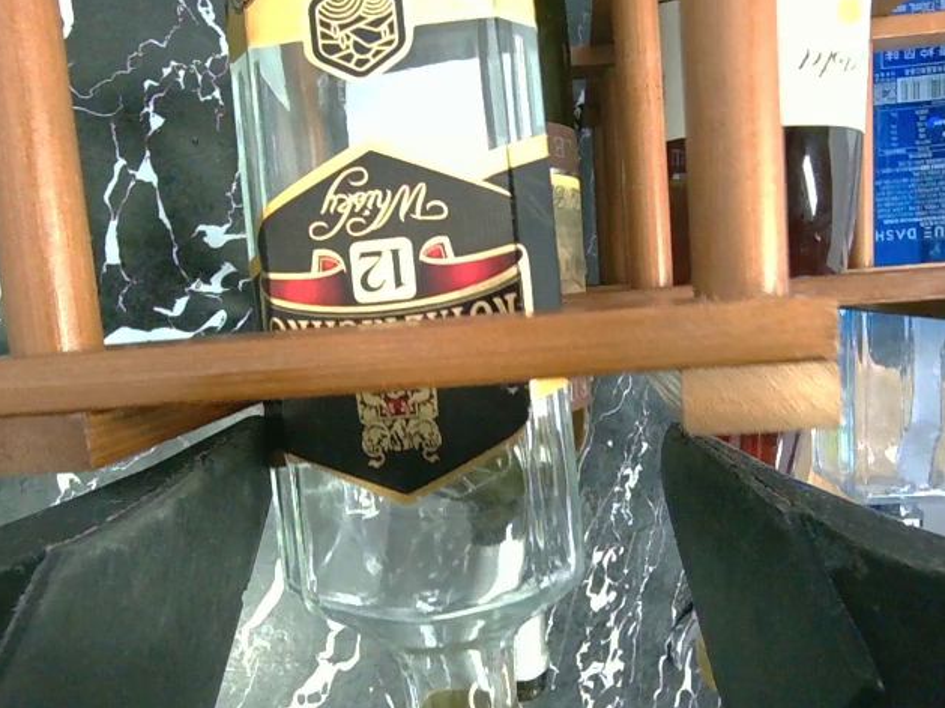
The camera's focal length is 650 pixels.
Query: Someone says the bottle at pixel <388, 77> is nearer to the camera than the label at pixel <924, 77>. Are they right?
Result: yes
Query: Sweeping right in the camera image, does the gripper travel toward or away from the label at pixel <924, 77>?
Result: toward
Query: Going to the label at pixel <924, 77> and then back again, does the gripper move leftward first, in the camera's view?
Result: no
Query: If an editor dragged the two together until they overlapped, respecting occlusion by depth, which of the label at pixel <924, 77> or the bottle at pixel <388, 77> would get covered?
Result: the label
